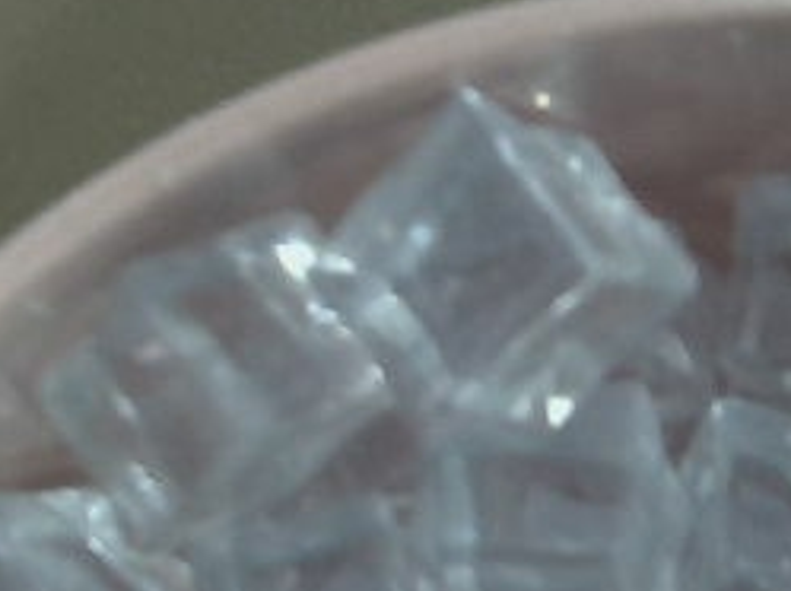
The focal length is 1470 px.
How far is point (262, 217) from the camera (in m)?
0.134
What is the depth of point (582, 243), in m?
0.138
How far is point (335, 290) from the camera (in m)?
0.138
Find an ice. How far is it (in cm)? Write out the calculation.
Location: (506, 230)
Edges: (408, 153), (608, 366)
Apparent size = √((608 − 408)² + (366 − 153)²) = 292 px
Physical size ≈ 2.9 cm
Depth = focal length × physical size ÷ apparent size = 1470 × 2.9 ÷ 292 = 14.6 cm
